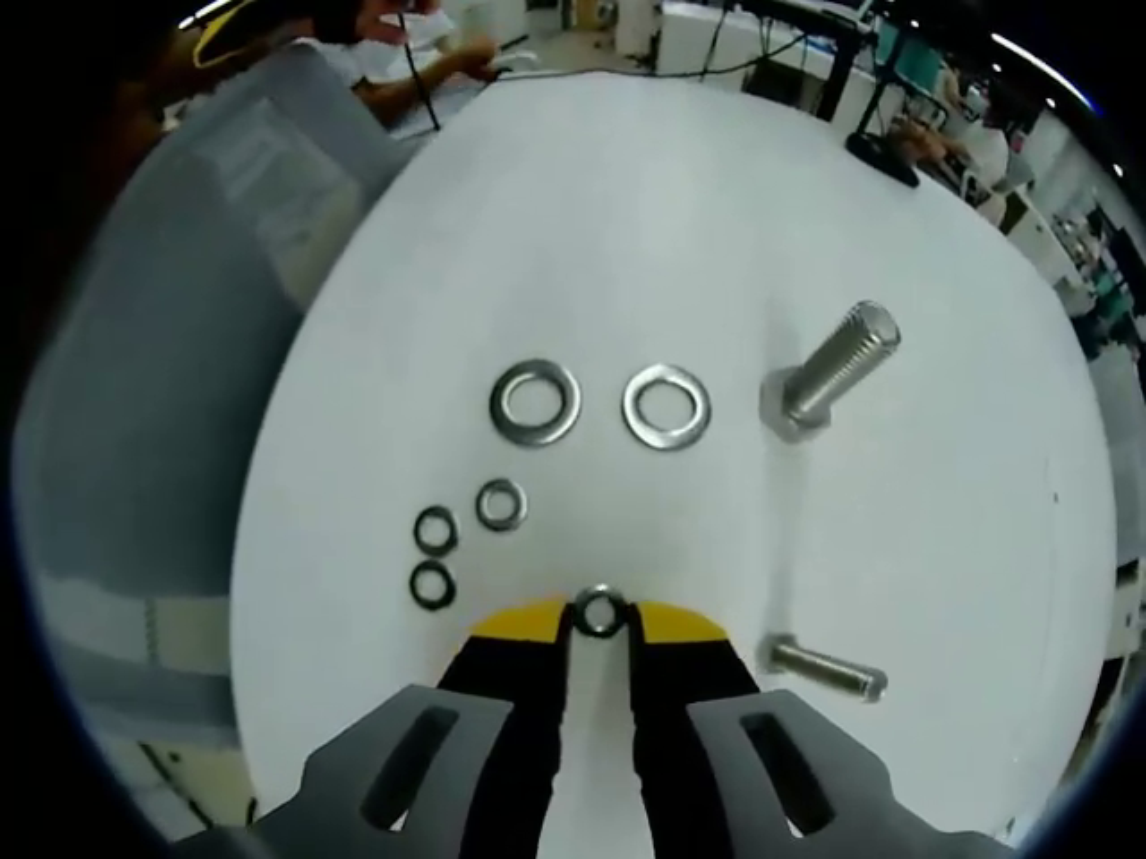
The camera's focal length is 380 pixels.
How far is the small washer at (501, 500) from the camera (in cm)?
13.9
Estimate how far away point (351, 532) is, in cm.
13.0
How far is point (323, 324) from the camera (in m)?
0.166
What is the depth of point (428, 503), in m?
0.135
